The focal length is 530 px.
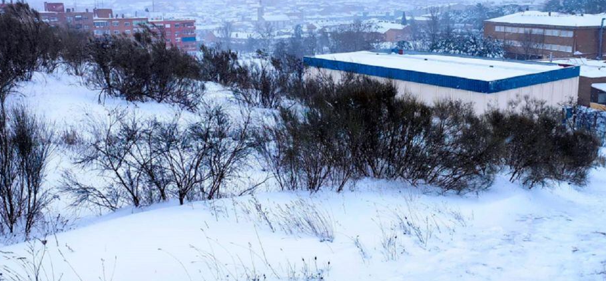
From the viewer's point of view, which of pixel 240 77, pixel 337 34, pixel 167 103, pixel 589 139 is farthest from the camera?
pixel 337 34

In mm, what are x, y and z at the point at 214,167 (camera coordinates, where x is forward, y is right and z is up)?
(7656, -1264, -391)

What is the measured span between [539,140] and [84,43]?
1694 centimetres

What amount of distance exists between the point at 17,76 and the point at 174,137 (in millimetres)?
8557

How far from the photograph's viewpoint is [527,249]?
569 centimetres

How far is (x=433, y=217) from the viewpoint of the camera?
6.70 meters

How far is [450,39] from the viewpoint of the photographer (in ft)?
161

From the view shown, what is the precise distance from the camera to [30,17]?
1683 centimetres

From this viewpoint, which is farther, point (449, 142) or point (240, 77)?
point (240, 77)

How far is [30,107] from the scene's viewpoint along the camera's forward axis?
39.8ft

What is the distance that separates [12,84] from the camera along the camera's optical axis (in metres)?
12.9

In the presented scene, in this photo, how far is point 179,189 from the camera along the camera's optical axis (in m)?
7.20

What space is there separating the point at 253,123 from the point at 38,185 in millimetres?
5096

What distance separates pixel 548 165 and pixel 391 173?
3.12m

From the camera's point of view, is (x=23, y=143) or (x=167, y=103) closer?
(x=23, y=143)

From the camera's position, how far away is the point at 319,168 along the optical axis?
7.94 m

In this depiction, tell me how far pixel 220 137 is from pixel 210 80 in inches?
520

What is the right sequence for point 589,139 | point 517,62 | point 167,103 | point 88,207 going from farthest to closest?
point 517,62 > point 167,103 > point 589,139 > point 88,207

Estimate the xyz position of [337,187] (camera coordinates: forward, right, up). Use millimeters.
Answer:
(7915, 510, -691)

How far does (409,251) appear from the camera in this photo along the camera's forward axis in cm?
551

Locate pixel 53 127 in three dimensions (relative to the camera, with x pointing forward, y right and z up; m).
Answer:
(9.86, -4.59, 0.23)

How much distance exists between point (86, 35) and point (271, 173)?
20239 millimetres
